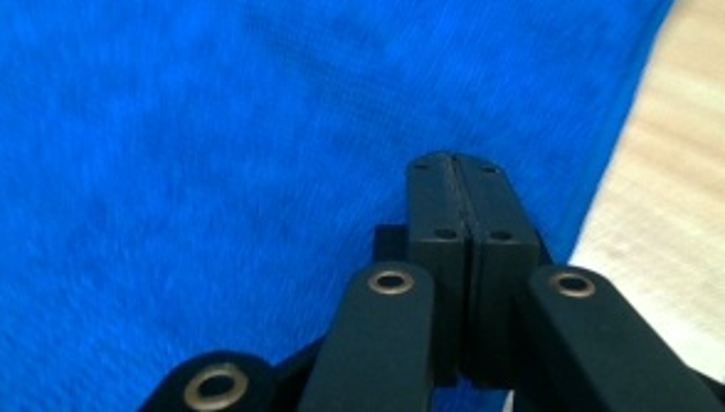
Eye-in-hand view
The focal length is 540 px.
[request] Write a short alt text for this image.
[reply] Black gripper with its jaws shut above a soft blue fabric.
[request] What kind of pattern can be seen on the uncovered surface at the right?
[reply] It has a light wood-grain pattern.
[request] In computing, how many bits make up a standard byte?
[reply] A standard byte is made up of eight bits.
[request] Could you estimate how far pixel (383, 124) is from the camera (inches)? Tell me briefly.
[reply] About 4.4 inches.
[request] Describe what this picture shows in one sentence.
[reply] A closed black robotic gripper is seen from above, over a fuzzy blue cloth lying on a pale wooden surface.
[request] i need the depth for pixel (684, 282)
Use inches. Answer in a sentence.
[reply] Its depth is about 4.3 inches.
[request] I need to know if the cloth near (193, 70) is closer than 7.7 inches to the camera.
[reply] yes
